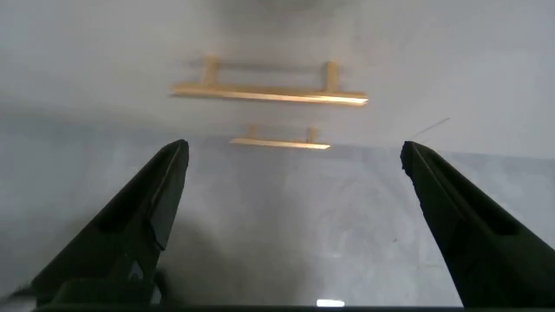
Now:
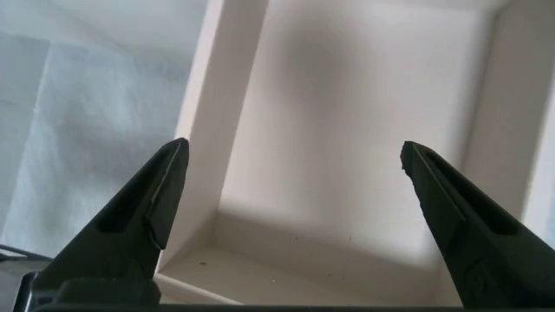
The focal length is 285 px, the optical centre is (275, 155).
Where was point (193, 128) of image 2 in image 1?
out of view
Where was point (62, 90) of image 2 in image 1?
out of view
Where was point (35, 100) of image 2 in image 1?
out of view
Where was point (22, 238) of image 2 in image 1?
out of view
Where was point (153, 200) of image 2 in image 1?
on the gripper
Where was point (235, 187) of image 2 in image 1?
out of view
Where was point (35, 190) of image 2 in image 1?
out of view
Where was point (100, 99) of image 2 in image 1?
out of view
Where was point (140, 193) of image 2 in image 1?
on the gripper
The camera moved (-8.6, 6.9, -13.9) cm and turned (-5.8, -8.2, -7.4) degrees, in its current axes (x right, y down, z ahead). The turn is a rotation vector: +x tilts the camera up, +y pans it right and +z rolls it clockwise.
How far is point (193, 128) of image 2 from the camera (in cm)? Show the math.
Match in image 1: out of view, so can't triangulate
Depth ≈ 34.1 cm
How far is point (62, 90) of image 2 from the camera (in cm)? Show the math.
Match in image 1: out of view, so can't triangulate
Depth ≈ 92.4 cm
